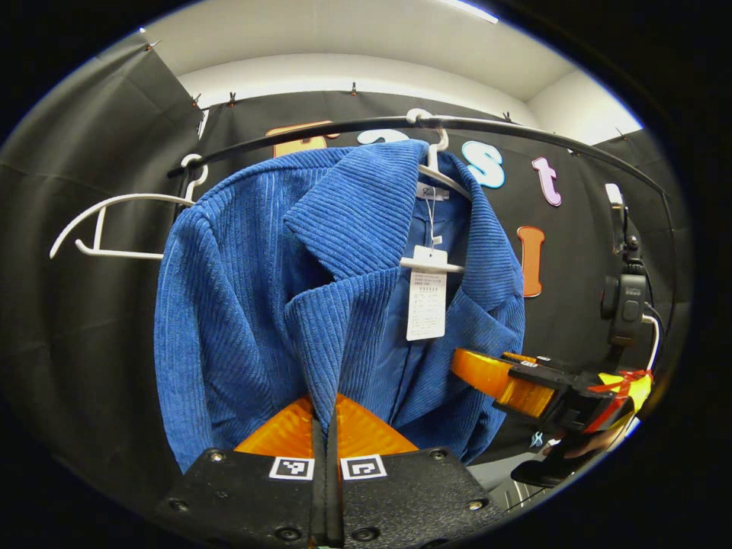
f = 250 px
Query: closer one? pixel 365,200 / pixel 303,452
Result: That would be pixel 303,452.
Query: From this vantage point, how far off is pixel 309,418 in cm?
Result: It's roughly 9.9 centimetres from the lens.
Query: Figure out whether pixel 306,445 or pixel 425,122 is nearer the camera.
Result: Pretty sure it's pixel 306,445.
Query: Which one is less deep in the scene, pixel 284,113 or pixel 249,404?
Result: That would be pixel 249,404.
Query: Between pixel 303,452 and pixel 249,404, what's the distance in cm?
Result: approx 6.9 centimetres
